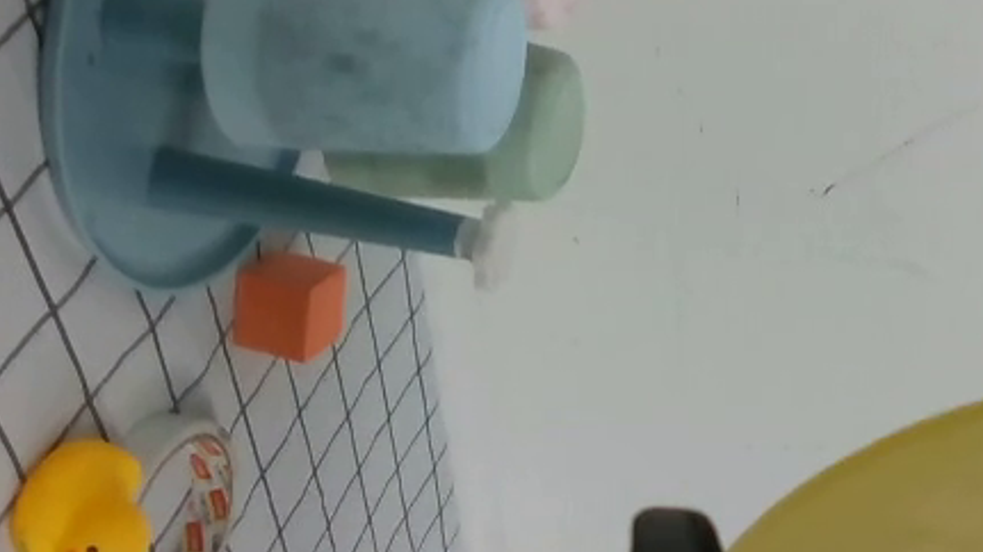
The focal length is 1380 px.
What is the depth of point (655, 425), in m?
0.797
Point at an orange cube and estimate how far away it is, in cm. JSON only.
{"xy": [288, 306], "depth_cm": 55.9}
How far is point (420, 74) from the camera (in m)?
0.395
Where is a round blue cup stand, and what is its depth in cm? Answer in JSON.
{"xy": [90, 55], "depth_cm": 43.3}
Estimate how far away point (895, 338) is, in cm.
70.8
